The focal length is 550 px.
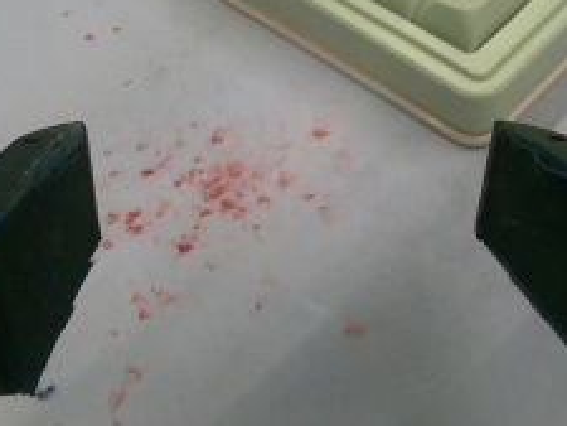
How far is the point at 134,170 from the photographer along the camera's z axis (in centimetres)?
17.0

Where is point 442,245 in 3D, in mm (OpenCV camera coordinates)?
(38, 8, 133)

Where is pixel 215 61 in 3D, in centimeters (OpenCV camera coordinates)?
(-2.3, -5.1, 18.3)

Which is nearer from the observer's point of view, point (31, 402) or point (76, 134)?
point (76, 134)

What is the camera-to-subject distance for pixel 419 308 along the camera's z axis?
128mm

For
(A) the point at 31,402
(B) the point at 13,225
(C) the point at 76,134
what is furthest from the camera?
(A) the point at 31,402

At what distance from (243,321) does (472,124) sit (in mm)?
74

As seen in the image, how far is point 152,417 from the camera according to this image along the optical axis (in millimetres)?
132

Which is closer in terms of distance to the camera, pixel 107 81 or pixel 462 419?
pixel 462 419

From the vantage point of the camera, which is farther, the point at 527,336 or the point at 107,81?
the point at 107,81

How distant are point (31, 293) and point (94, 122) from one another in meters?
0.118

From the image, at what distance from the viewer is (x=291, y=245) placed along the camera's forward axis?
14.4cm

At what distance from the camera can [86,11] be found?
0.711 ft

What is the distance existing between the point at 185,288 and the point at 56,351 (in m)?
0.039

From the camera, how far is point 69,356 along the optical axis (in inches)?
5.74

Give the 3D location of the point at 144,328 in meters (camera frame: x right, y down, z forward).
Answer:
(-0.037, 0.030, 0.144)

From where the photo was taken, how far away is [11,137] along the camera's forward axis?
19.3 centimetres

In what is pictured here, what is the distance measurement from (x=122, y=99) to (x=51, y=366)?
0.091m

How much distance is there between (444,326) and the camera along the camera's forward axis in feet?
0.408

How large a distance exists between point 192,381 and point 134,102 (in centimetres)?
9.8

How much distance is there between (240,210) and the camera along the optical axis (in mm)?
153

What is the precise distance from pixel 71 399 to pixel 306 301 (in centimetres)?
6.5

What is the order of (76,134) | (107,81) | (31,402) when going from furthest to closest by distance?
1. (107,81)
2. (31,402)
3. (76,134)
